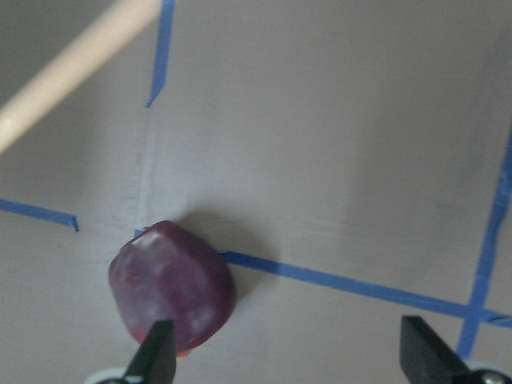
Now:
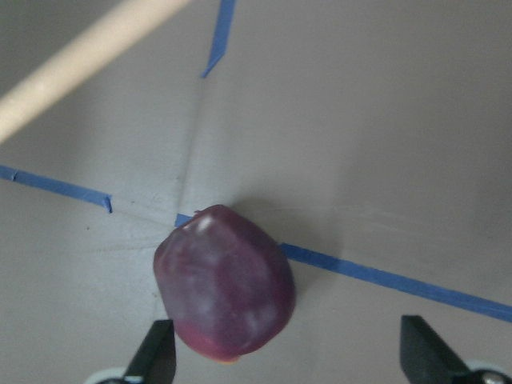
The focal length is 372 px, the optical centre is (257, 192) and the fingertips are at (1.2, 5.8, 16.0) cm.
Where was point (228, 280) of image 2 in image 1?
[170, 286]
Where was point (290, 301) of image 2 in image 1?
[230, 301]
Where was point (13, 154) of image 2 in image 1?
out of view
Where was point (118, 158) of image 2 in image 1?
[79, 182]
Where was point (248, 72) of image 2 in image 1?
[186, 100]
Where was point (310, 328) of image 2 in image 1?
[259, 323]
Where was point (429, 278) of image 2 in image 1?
[356, 275]
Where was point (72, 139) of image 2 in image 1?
[39, 167]
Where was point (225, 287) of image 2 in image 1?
[167, 292]
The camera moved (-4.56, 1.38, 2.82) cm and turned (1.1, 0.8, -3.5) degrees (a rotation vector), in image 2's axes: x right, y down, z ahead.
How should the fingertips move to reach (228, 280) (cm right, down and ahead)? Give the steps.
Match in image 1: (170, 286)
Lens distortion: small
Without the rotation = (170, 286) rotated by (-1.1, -0.8, 3.5) degrees = (158, 288)
Parallax in x = 158 - 228 = -70 px
Pixels from centre = 158 - 257 = -99 px
Depth = (focal length · move right - pixels from centre · move ahead) / parallax = (372 · (-4.56) - (-99) · 2.82) / (-70) = (-1696.32 - (-279.18)) / (-70) = -1417.14 / (-70) = 20.2 cm
Right of the camera = (x - centre x) · depth / focal length = (228 - 257) · 20.2 / 372 = -1.6 cm
Down from the camera = (y - centre y) · depth / focal length = (280 - 192) · 20.2 / 372 = 4.8 cm
Offset = (right, down, depth) - fingertips = (-1.6, 4.8, 20.2) - (1.2, 5.8, 16.0) = (-2.8, -1.0, 4.2) cm
Between the fingers? no
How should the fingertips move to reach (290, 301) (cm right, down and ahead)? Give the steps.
Match in image 1: (230, 301)
Lens distortion: small
Without the rotation = (230, 301) rotated by (-1.1, -0.8, 3.5) degrees = (218, 307)
Parallax in x = 218 - 290 = -72 px
Pixels from centre = 218 - 257 = -39 px
Depth = (focal length · move right - pixels from centre · move ahead) / parallax = (372 · (-4.56) - (-39) · 2.82) / (-72) = (-1696.32 - (-109.98)) / (-72) = -1586.34 / (-72) = 22.0 cm
Right of the camera = (x - centre x) · depth / focal length = (290 - 257) · 22.0 / 372 = 2.0 cm
Down from the camera = (y - centre y) · depth / focal length = (301 - 192) · 22.0 / 372 = 6.4 cm
Offset = (right, down, depth) - fingertips = (2.0, 6.4, 22.0) - (1.2, 5.8, 16.0) = (0.8, 0.6, 6.0) cm
Between the fingers? no
